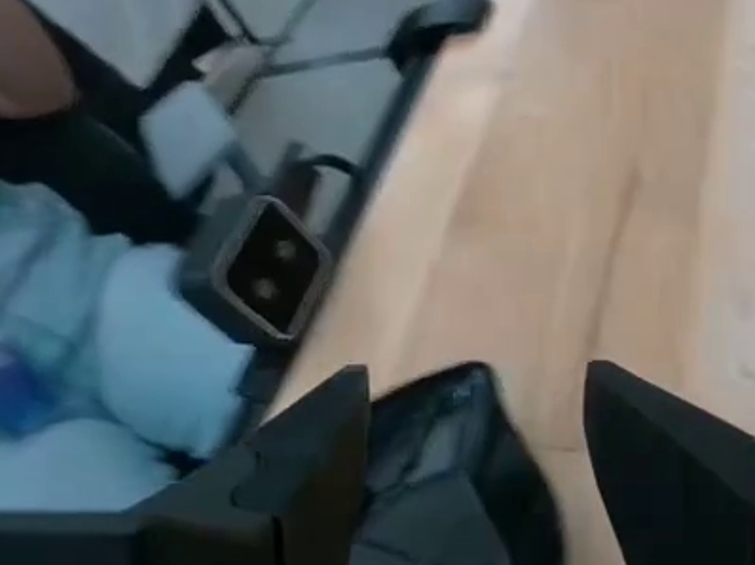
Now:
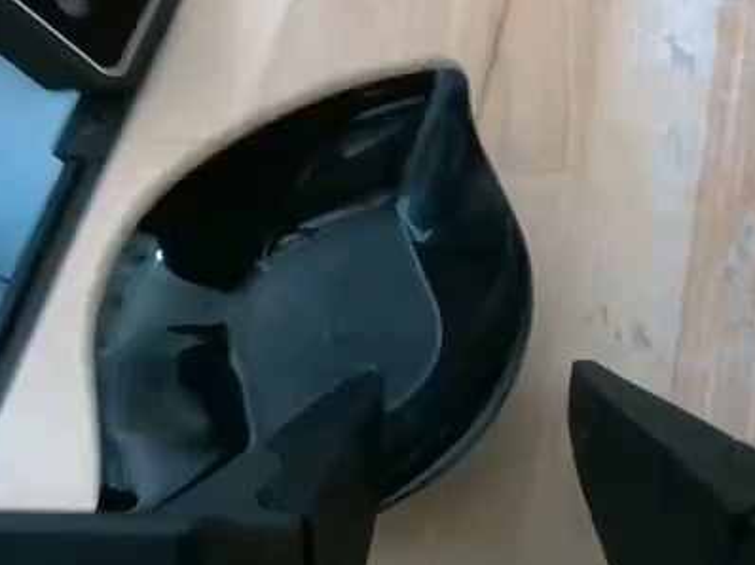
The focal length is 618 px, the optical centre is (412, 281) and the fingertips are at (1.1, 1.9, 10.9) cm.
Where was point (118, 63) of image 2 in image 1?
[289, 329]
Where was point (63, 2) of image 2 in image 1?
[260, 290]
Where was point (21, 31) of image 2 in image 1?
[229, 311]
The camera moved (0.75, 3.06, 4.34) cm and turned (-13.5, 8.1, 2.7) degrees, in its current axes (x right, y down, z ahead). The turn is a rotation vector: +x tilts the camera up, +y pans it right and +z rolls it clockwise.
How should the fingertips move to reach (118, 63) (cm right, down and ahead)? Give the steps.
Same point in image 1: (289, 329)
Lens distortion: small
Without the rotation = (289, 329) rotated by (13.5, -8.1, -2.7) degrees = (192, 189)
Disparity in y = 189 − 63 = 126 px
Pixels from centre = 189 − 281 = -92 px
Depth = (focal length × move down − pixels from centre × move ahead) ÷ disparity = (618 × 3.06 − (-92) × 4.34) ÷ 126 = (1891.08 − (-399.28)) ÷ 126 = 2290.36 ÷ 126 = 18.2 cm
Right of the camera ≈ -8.8 cm
Down from the camera ≈ -6.5 cm
From the fingertips = (right, down, depth) − fingertips = (-8.8, -6.5, 18.2) − (1.1, 1.9, 10.9) = (-9.9, -8.4, 7.3) cm
Is that point where the fingertips would close? no
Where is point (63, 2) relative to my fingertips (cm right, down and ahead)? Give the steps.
Same point in image 1: (260, 290)
Lens distortion: small
Without the rotation = (260, 290) rotated by (13.5, -8.1, -2.7) degrees = (155, 149)
Disparity in y = 149 − 2 = 147 px
Pixels from centre = 149 − 281 = -132 px
Depth = (focal length × move down − pixels from centre × move ahead) ÷ disparity = (618 × 3.06 − (-132) × 4.34) ÷ 147 = (1891.08 − (-572.88)) ÷ 147 = 2463.96 ÷ 147 = 16.8 cm
Right of the camera ≈ -9.7 cm
Down from the camera ≈ -7.6 cm
From the fingertips = (right, down, depth) − fingertips = (-9.7, -7.6, 16.8) − (1.1, 1.9, 10.9) = (-10.8, -9.5, 5.9) cm
Is that point where the fingertips would close? no
